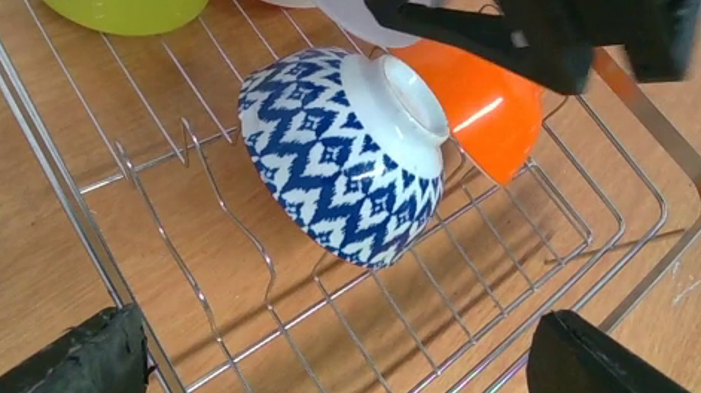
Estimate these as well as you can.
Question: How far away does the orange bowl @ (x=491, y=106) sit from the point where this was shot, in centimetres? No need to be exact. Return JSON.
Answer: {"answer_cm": 31}

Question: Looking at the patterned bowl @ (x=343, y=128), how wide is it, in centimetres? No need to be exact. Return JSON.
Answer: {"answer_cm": 10}

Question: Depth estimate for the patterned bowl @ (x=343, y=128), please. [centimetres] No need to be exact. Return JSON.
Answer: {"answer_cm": 24}

